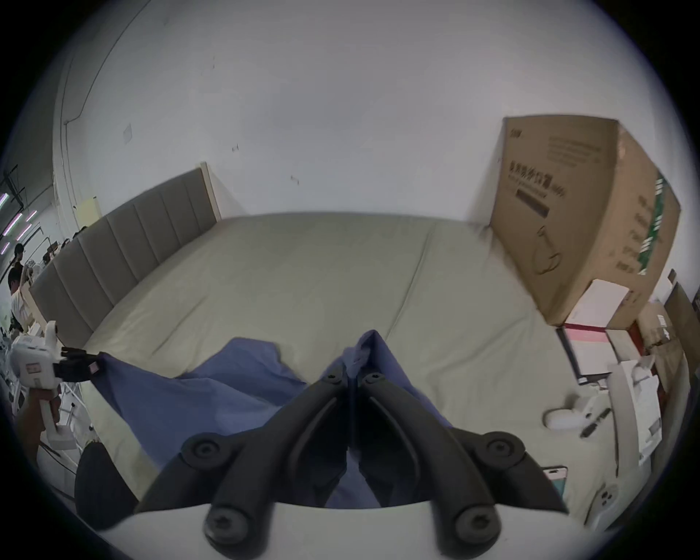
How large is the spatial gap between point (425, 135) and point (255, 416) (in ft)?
3.189

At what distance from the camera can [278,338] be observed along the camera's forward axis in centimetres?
39.0

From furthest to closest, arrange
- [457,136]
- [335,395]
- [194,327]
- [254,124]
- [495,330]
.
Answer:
[254,124] → [457,136] → [194,327] → [495,330] → [335,395]

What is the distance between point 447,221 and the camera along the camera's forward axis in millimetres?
817

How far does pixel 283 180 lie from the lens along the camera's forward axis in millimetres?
903

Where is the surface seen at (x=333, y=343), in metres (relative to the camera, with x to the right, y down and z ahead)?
(-0.032, 0.118, 0.377)

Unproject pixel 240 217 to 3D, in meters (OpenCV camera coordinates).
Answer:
(-0.627, -0.362, 1.051)

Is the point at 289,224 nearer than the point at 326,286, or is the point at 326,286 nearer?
the point at 326,286

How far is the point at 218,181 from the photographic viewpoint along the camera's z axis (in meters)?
0.971

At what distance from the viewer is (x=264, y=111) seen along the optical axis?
2.273 feet

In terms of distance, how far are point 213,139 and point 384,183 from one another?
97.3 centimetres

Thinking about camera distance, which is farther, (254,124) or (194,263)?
(254,124)

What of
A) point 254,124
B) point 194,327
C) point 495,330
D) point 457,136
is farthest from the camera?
point 254,124

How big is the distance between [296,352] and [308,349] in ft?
0.072

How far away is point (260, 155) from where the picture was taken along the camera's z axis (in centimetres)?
84.1

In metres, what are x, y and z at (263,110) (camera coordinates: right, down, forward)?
(-0.399, -0.786, 0.688)

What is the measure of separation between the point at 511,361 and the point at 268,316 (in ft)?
1.708

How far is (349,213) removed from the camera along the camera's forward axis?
0.916 metres

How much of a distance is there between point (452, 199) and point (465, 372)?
2.426 ft

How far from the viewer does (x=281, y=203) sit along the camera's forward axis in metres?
0.984

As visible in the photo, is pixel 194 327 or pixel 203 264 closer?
pixel 194 327

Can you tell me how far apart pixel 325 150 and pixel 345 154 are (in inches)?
3.52

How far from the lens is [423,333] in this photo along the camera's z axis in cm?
38.0
